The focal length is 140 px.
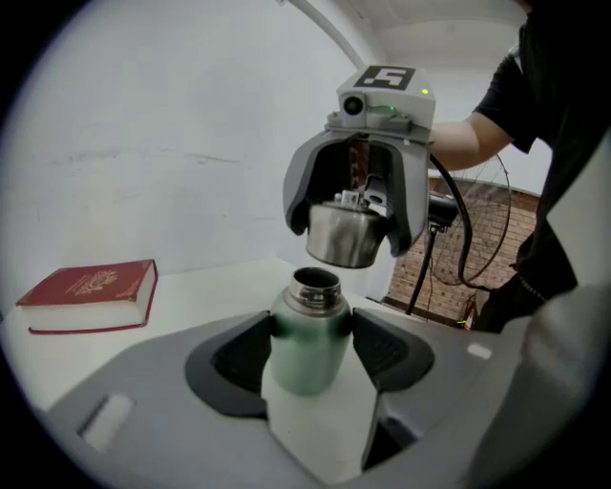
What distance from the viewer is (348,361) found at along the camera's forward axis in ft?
0.525

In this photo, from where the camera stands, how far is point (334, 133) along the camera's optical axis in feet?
0.375

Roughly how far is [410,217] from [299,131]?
1.849 ft

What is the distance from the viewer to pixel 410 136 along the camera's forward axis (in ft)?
0.279

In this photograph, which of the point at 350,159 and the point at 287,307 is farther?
the point at 350,159

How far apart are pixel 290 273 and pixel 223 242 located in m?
0.206

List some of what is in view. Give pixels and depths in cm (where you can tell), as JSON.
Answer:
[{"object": "red book", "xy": [90, 294]}, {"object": "green metal bottle", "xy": [305, 334], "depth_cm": 7.6}, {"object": "steel lid", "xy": [344, 232], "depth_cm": 7.0}]

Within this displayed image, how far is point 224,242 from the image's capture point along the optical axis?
1.204 feet

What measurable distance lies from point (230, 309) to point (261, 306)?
56mm

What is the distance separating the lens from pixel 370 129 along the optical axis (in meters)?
0.099

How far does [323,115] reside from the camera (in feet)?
1.677

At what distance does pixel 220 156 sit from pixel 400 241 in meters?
0.423

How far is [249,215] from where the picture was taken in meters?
0.405

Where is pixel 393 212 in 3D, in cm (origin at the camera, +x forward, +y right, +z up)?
(6.9, 4.6, 1.6)

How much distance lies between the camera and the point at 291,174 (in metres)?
0.105

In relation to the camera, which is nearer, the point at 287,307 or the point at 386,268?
the point at 287,307

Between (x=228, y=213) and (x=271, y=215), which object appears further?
(x=271, y=215)

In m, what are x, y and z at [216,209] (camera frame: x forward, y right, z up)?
(0.333, -0.235, 0.087)
